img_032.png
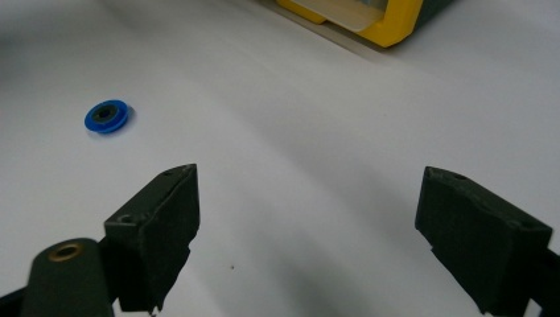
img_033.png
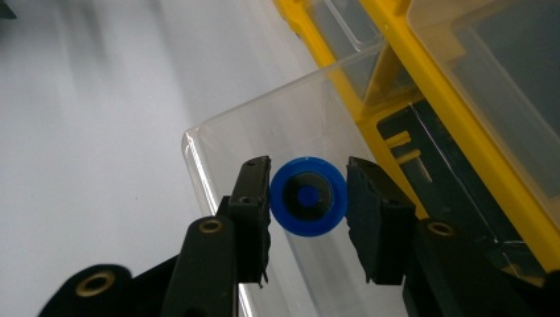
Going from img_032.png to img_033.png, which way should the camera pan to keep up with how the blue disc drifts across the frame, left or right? right
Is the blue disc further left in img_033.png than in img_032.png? no
